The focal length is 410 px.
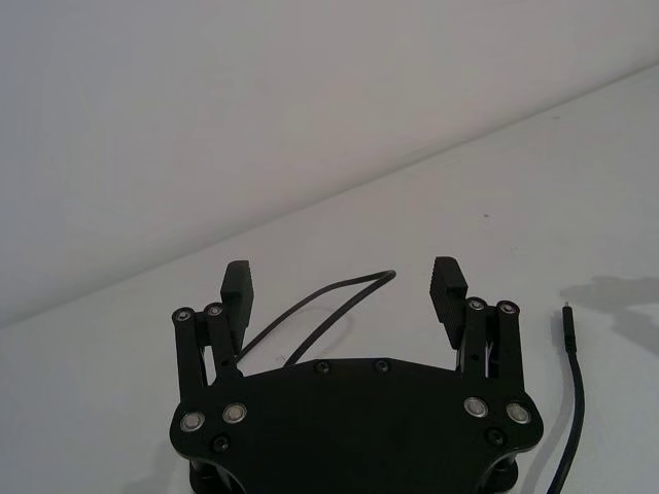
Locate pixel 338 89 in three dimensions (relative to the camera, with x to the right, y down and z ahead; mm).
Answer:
(12, -201, 508)

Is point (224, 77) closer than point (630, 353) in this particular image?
No

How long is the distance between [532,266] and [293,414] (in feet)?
1.15

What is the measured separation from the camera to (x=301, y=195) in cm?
57.9

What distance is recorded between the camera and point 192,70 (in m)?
0.44

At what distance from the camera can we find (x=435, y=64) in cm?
53.7

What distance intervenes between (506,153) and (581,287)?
0.912 feet

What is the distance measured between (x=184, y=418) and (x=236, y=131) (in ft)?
1.44

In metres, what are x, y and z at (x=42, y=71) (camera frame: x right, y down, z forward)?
(-0.277, -0.172, 0.389)

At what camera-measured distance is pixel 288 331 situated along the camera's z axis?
15.36 inches

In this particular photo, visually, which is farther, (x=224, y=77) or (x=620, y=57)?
(x=620, y=57)

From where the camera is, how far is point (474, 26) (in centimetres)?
52.8

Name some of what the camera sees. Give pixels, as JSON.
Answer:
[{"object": "cable bend", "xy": [389, 275]}]

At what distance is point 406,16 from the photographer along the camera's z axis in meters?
0.49

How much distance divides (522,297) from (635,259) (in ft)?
0.34

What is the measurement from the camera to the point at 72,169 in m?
0.45

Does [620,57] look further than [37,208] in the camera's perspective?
Yes

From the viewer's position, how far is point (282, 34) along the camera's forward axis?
1.468 feet
